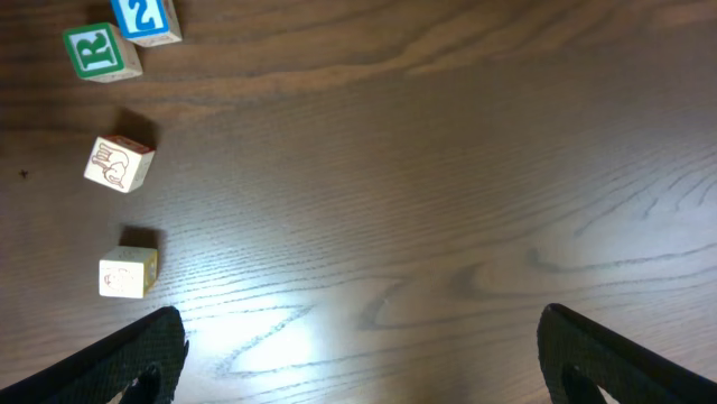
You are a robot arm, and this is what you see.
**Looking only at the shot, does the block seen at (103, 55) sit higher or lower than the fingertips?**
Higher.

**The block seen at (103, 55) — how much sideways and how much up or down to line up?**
Left by 6.5 inches and up by 2.3 inches.

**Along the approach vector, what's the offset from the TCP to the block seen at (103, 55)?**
Roughly 7.0 inches.

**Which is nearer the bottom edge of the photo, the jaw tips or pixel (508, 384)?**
Pixel (508, 384).

